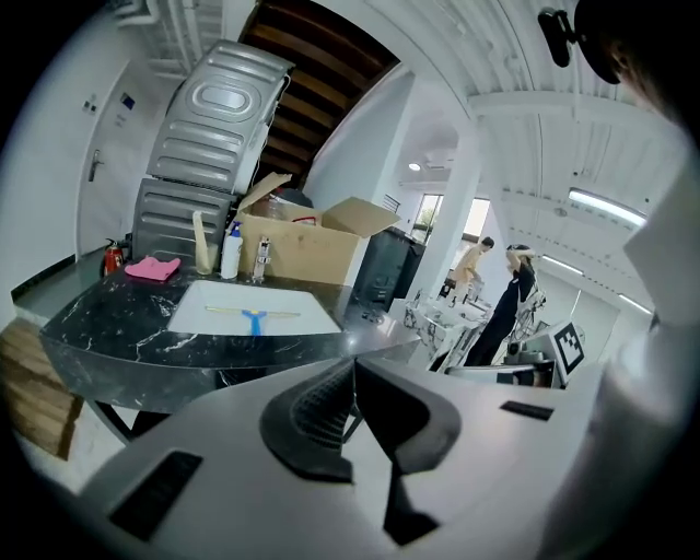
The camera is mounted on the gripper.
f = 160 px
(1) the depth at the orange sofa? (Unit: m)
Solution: Not visible
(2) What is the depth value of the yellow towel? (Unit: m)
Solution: No yellow towel in this image
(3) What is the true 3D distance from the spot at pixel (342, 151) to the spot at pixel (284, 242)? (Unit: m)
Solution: 1.46 meters
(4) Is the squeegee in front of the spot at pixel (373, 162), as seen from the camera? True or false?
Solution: True
